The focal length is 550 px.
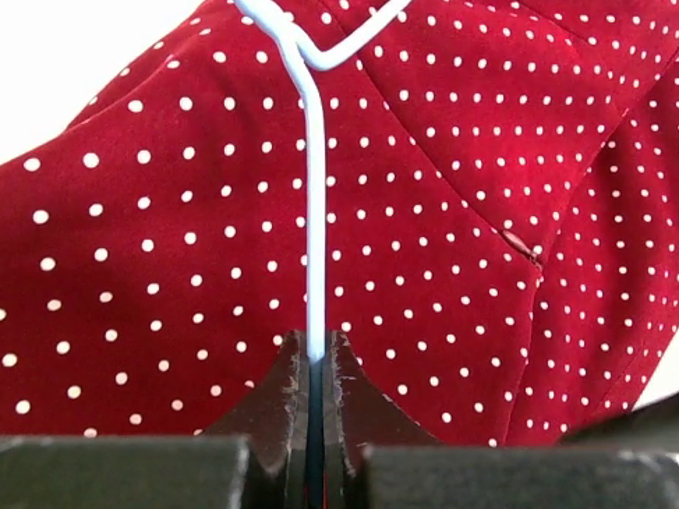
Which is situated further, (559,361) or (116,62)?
(559,361)

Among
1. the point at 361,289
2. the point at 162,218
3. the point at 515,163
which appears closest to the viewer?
the point at 162,218

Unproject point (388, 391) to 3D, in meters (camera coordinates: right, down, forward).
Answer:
(0.017, 0.048, 0.191)

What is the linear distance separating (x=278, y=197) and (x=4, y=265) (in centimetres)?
8.3

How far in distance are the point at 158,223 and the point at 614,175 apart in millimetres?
204

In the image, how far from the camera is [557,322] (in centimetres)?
23.2

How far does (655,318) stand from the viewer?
9.58 inches

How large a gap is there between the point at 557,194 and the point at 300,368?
0.168 metres

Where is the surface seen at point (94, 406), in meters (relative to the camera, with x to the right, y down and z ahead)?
(-0.070, 0.043, 0.152)

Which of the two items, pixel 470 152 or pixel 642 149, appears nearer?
pixel 470 152

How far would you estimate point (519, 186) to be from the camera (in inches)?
8.93

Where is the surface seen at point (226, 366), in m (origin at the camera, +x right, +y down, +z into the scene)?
(-0.036, 0.035, 0.171)

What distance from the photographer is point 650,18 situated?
0.253 m

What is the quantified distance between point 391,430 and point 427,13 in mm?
176

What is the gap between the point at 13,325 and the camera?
0.475 feet

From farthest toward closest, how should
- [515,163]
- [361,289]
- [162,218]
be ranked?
[515,163], [361,289], [162,218]

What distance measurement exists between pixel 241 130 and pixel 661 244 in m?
0.193

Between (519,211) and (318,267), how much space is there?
4.92 inches

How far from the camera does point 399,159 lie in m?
0.205

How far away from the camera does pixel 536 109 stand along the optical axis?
232 mm

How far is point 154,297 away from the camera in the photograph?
16.0 cm

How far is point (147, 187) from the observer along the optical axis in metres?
0.160
